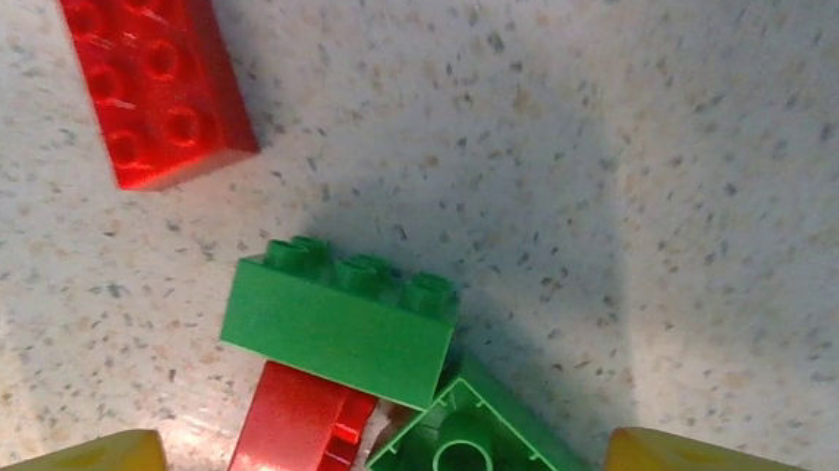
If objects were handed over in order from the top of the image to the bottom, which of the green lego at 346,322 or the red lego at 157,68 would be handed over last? the green lego
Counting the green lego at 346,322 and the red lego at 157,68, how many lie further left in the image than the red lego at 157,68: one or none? none
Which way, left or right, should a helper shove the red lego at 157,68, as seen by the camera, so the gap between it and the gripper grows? left
